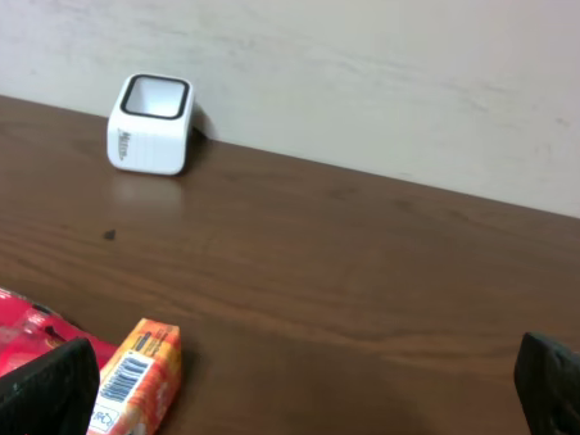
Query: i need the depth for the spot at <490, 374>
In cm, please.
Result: 31 centimetres
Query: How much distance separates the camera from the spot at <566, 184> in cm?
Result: 55 centimetres
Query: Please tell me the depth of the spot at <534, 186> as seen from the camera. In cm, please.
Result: 56 centimetres
